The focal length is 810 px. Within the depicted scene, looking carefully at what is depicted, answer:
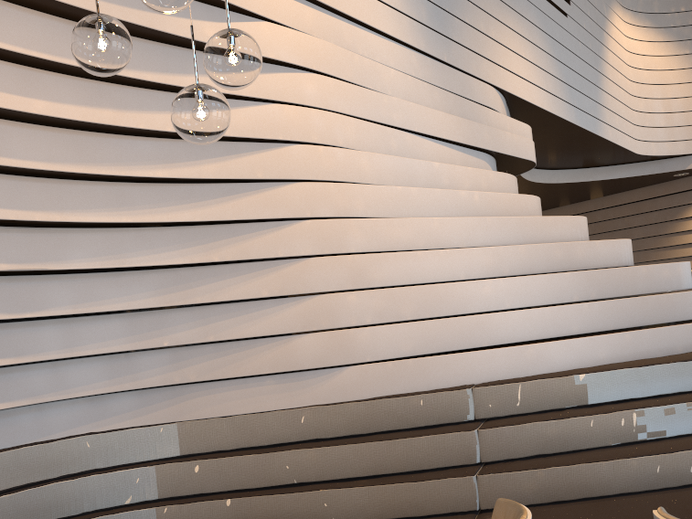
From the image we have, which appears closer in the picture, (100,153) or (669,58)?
(100,153)

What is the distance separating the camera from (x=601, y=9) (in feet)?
30.0

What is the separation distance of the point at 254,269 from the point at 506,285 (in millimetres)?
1428

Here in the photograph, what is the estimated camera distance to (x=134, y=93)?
329cm

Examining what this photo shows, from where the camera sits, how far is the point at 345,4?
4304mm

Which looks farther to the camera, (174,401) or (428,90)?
(428,90)

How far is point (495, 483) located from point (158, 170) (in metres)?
2.03

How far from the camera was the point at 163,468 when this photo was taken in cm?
364

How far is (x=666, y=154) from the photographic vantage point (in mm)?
10374

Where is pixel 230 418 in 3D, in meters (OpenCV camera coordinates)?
(-0.54, 0.75, 3.76)

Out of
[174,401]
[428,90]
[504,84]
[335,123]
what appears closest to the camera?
[174,401]

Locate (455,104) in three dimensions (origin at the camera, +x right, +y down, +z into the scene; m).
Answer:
(0.72, -1.01, 5.42)

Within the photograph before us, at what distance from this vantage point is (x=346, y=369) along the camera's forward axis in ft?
12.7

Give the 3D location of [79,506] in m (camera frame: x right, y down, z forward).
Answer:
(-1.18, 1.09, 3.47)

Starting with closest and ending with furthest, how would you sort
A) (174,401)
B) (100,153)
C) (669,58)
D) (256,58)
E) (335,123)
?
(256,58) → (100,153) → (174,401) → (335,123) → (669,58)

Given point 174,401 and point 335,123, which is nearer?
point 174,401

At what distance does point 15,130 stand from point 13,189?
219 millimetres

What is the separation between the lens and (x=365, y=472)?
371cm

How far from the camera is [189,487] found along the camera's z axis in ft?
11.9

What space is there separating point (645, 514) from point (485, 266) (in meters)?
1.58

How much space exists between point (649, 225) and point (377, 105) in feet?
29.1

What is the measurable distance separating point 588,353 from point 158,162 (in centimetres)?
245

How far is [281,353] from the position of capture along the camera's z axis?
3.80 meters
